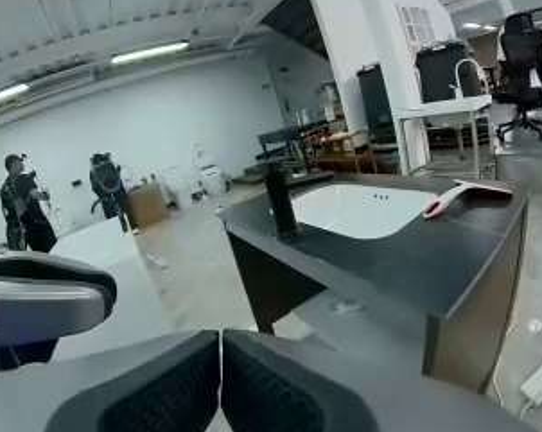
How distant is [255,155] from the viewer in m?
5.458

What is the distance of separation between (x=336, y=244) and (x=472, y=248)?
0.242m

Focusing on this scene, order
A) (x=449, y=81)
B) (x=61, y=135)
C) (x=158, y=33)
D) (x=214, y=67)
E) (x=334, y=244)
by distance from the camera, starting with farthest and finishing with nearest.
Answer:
1. (x=214, y=67)
2. (x=61, y=135)
3. (x=158, y=33)
4. (x=449, y=81)
5. (x=334, y=244)

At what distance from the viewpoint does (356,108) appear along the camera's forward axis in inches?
127.34

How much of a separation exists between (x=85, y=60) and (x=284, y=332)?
4.511m

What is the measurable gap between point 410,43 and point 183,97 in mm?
3855

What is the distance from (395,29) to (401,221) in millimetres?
2534

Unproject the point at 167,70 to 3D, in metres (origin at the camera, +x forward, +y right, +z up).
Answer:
(4.286, -1.813, 2.657)

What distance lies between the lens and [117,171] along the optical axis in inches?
142.11

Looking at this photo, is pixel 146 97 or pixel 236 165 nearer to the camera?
pixel 146 97

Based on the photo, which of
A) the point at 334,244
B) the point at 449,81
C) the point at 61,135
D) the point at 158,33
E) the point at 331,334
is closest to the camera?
the point at 334,244

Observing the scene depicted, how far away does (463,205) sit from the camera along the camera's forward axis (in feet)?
1.773

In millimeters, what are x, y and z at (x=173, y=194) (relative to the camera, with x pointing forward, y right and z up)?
(4547, -1714, 374)

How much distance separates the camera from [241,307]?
1662 mm

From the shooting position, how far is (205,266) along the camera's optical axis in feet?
7.616

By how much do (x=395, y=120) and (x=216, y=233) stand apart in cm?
223.4

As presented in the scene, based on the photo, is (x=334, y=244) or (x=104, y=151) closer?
(x=334, y=244)

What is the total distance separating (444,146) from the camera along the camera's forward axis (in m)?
2.649

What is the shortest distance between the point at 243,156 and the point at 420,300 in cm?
521.7

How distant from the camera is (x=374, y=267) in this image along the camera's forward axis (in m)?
0.442

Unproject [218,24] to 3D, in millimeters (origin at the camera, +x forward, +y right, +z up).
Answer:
(3511, -718, 2923)

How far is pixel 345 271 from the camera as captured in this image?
0.451 metres
